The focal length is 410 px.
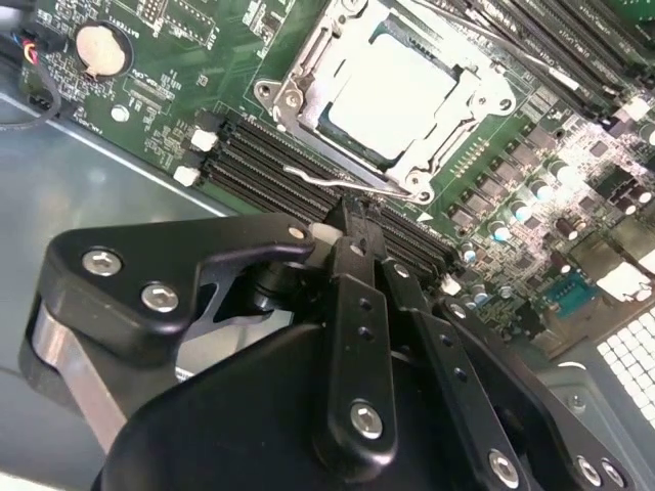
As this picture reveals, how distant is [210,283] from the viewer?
92mm

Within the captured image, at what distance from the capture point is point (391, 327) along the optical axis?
10.6 centimetres

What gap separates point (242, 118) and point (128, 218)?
0.07 metres

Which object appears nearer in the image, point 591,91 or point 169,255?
point 169,255

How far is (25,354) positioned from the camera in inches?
3.02

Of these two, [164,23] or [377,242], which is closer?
[377,242]

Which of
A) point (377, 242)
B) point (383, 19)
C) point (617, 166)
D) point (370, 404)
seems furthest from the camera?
point (617, 166)

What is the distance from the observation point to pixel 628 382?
19.2 cm

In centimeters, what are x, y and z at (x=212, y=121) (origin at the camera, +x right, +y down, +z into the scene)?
(-4.8, -5.2, 17.3)

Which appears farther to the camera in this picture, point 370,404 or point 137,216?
point 137,216

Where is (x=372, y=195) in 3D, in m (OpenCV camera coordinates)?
(0.024, -0.025, 0.209)

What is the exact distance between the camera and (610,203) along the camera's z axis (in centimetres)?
20.8

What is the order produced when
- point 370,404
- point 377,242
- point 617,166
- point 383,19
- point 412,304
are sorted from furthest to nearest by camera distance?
point 617,166 > point 383,19 > point 377,242 > point 412,304 > point 370,404

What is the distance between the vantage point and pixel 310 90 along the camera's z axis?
0.17 m

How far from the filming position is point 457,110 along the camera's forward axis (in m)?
0.18

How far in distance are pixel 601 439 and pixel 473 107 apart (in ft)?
0.52

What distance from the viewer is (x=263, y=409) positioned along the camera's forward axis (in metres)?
0.06

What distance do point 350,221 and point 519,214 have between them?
0.11m

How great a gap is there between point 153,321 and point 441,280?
0.590ft

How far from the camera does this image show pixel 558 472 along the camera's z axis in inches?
3.06

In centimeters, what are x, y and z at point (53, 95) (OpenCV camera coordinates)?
(-11.6, -6.3, 17.1)

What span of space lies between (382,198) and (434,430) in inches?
5.81

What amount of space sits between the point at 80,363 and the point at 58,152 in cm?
14.6
